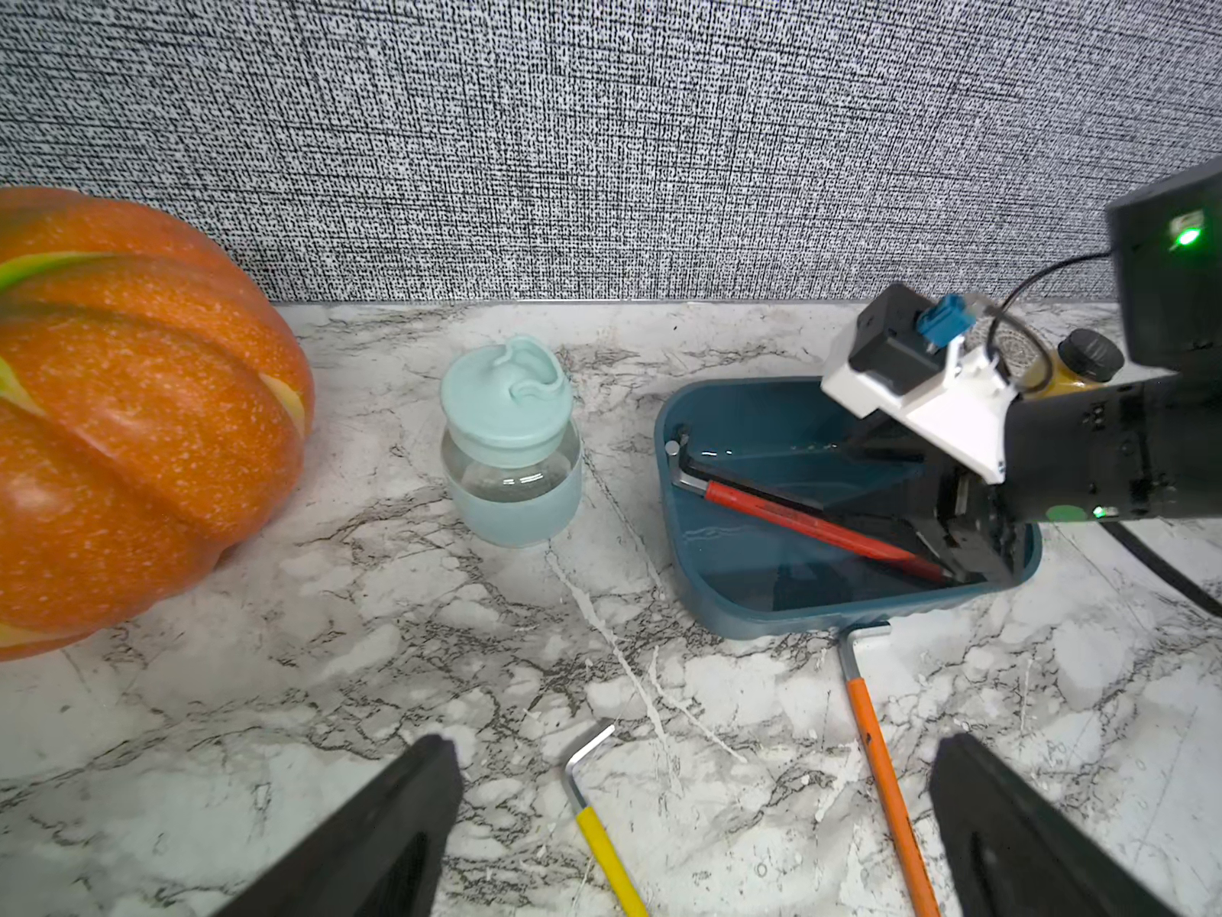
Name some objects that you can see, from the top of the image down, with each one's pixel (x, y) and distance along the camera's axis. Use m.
1. glass jar: [511, 445], 0.255 m
2. blue plastic bin: [741, 576], 0.341 m
3. orange hex key: [895, 804], 0.276 m
4. yellow hex key: [600, 845], 0.245 m

